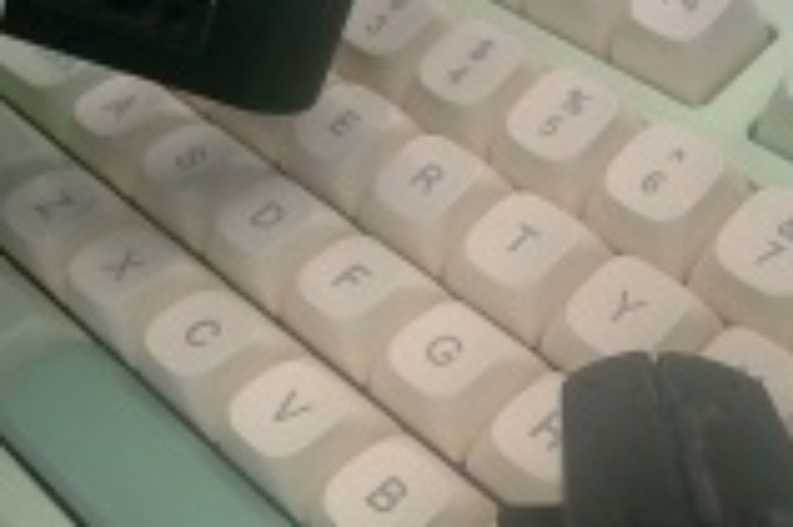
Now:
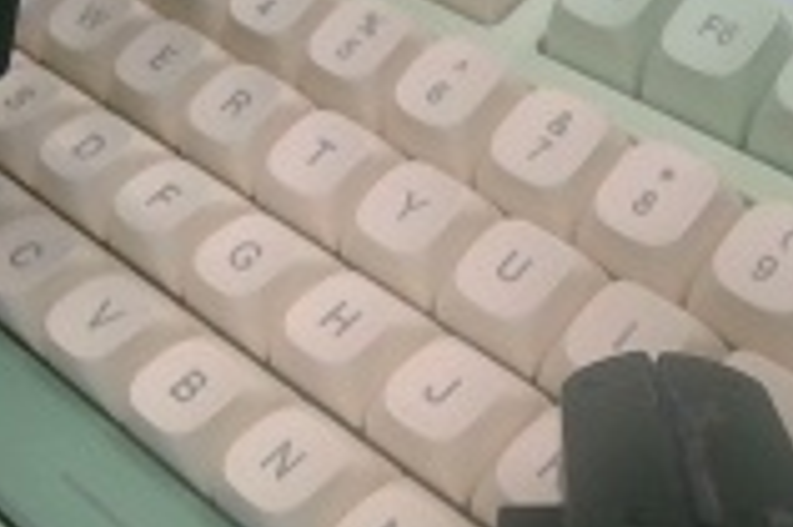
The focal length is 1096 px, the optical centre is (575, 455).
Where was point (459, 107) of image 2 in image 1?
[677, 201]
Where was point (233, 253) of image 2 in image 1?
[430, 346]
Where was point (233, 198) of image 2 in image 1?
[424, 282]
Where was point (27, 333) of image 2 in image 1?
[202, 419]
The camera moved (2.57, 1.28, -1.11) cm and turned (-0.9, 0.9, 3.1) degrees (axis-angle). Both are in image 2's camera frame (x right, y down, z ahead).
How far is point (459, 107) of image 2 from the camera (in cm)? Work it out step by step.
Match in image 1: (677, 201)
Lens distortion: small
Corrected for the turn = (677, 201) rotated by (0.9, -0.9, -3.1) degrees = (646, 178)
Shift in x = 646 - 459 = 187 px
Pixels from centre = 646 - 575 = 71 px
Depth = (focal length * move right - pixels from centre * move ahead) / shift = (1096 * 2.57 - 71 * (-1.11)) / 187 = (2816.72 - (-78.81)) / 187 = 2895.53 / 187 = 15.5 cm
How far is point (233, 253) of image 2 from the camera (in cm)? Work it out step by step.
Match in image 1: (430, 346)
Lens distortion: small
Corrected for the turn = (430, 346) rotated by (0.9, -0.9, -3.1) degrees = (406, 337)
Shift in x = 406 - 233 = 173 px
Pixels from centre = 406 - 575 = -169 px
Depth = (focal length * move right - pixels from centre * move ahead) / shift = (1096 * 2.57 - (-169) * (-1.11)) / 173 = (2816.72 - 187.59) / 173 = 2629.13 / 173 = 15.2 cm
